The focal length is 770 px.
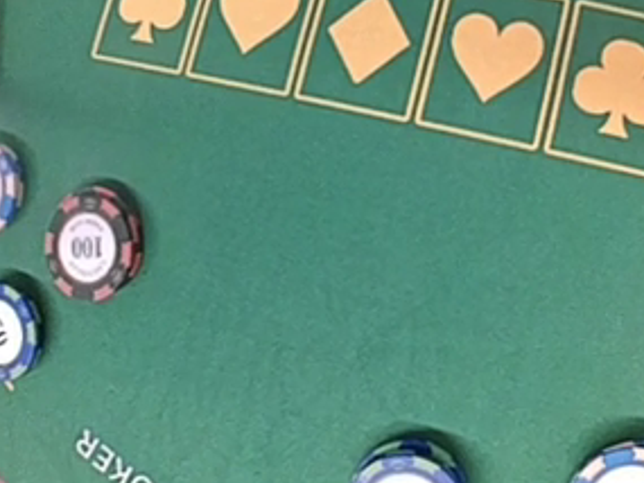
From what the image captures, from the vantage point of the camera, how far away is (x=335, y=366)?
0.267m

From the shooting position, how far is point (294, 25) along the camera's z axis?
10.76 inches

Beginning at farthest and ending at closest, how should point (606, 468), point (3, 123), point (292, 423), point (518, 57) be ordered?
point (3, 123)
point (292, 423)
point (518, 57)
point (606, 468)

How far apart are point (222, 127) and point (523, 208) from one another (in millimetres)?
113

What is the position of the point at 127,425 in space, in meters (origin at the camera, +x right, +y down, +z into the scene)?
(-0.077, 0.072, 0.290)

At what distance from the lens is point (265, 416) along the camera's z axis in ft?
0.900

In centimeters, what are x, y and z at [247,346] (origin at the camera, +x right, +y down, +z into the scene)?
(-2.7, 3.8, 27.6)

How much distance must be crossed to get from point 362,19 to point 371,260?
0.282ft

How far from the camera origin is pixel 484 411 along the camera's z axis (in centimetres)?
25.3

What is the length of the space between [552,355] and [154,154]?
0.163 meters

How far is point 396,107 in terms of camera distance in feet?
0.861

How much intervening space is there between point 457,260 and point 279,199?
6.7 cm

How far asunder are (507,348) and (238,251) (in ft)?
0.332

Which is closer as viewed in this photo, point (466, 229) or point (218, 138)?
point (466, 229)

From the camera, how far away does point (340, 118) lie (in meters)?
0.268

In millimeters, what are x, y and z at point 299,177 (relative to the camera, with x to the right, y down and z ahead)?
(-8, -23, 272)

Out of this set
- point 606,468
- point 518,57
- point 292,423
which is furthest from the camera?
point 292,423

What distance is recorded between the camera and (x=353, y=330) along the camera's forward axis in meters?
0.266

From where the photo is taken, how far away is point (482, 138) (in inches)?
10.01

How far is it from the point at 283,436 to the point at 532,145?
0.444ft

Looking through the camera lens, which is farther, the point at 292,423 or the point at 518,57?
the point at 292,423

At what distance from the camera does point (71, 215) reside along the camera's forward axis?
286mm
